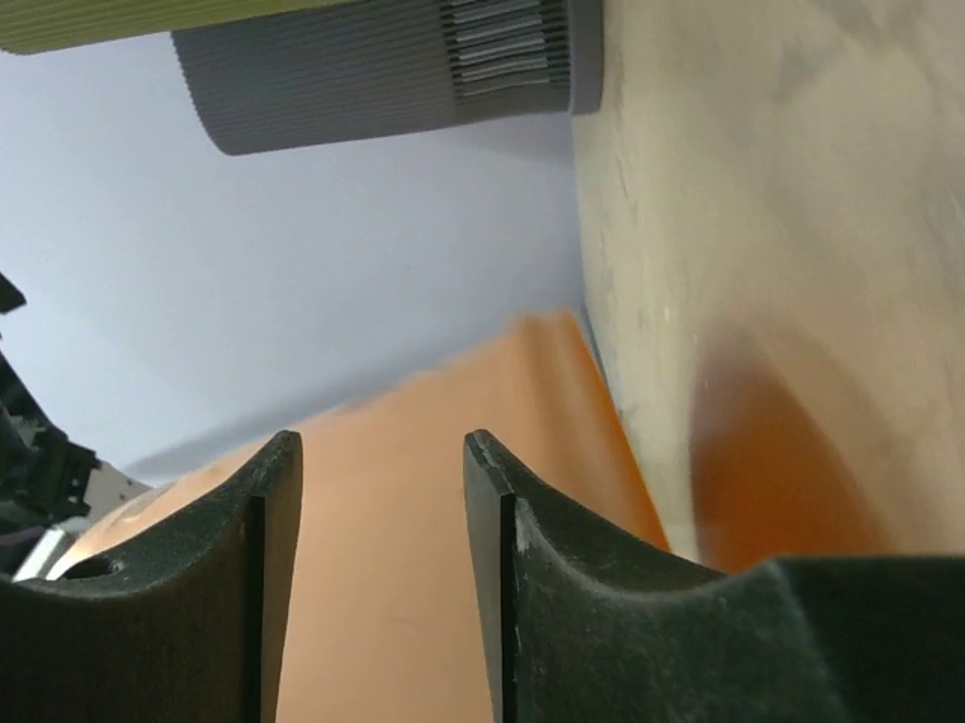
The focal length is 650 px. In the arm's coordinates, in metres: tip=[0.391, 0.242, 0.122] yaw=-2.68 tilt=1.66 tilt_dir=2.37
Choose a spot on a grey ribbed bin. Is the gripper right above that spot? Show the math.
Grey ribbed bin: pixel (365, 68)
Spot straight below the gripper: (936, 404)
Gap right in the picture: about 0.217 m, ignoring height (the point only appears left of the landing spot because of the viewpoint)
Gap up in the picture: about -0.323 m, ignoring height (the point only appears above the landing spot because of the viewpoint)
Picture right, in the arm's axes = (cos(yaw), sin(yaw)) = (cos(-2.68), sin(-2.68)) = (-0.895, -0.445)
Picture up, in the arm's axes = (-sin(yaw), cos(yaw)) = (0.445, -0.895)
Move = gap right * picture right + gap up * picture up = 0.217 * (-0.895, -0.445) + (-0.323) * (0.445, -0.895) = (-0.338, 0.193) m
Goal = tip + move = (0.391, 0.242) + (-0.338, 0.193) = (0.053, 0.435) m
Distance to move = sqrt((-0.338)^2 + 0.193^2) = 0.389 m
Lined up (within 0.02 m)? 0.389 >= 0.02, so no
